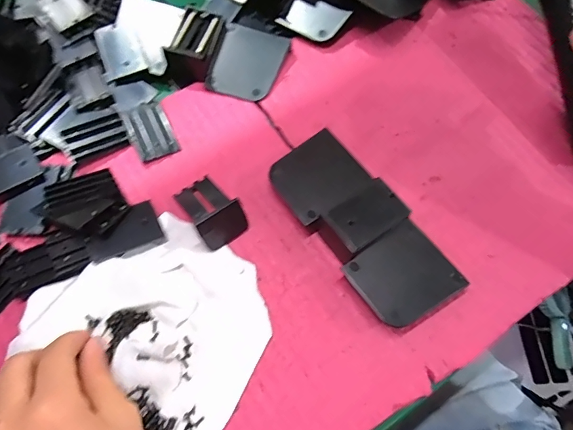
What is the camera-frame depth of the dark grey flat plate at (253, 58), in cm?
40.9
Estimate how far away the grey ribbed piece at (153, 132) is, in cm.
38.1
